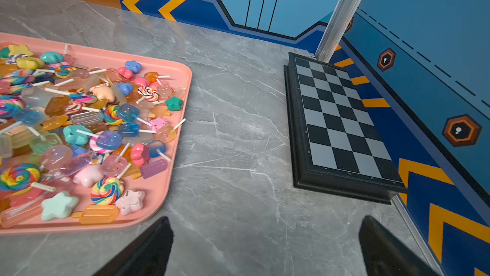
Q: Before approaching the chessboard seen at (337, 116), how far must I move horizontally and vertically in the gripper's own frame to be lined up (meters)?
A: The gripper should go 0.126 meters right and 0.062 meters down.
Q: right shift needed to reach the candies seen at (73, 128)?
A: no
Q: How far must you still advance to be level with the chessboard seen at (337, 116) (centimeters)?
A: I'd say 24.4 centimeters.
